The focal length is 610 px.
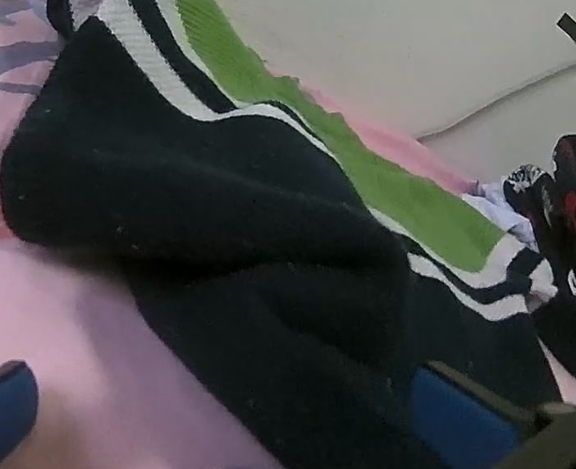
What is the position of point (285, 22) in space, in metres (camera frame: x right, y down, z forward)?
(0.000, -0.194, 0.535)

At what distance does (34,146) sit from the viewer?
169 mm

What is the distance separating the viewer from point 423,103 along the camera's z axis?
0.615 meters

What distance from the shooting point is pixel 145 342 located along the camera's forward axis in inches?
7.11

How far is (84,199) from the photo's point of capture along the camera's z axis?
0.550ft

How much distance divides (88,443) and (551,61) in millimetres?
638

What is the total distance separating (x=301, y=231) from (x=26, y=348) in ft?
0.280

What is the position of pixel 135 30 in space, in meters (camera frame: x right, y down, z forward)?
(-0.067, -0.091, 0.254)

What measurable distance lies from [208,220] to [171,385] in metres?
0.050

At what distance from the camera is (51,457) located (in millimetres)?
129

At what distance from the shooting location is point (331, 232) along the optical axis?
0.601 feet

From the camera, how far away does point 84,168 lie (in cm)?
16.8

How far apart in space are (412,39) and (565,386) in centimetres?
35.4

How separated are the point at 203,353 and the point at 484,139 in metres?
0.563

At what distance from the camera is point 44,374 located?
146 millimetres

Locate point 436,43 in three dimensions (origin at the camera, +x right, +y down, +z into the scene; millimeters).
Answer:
(151, -190, 578)

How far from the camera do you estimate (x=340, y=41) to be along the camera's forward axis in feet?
1.829

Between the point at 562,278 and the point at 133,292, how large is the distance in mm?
416
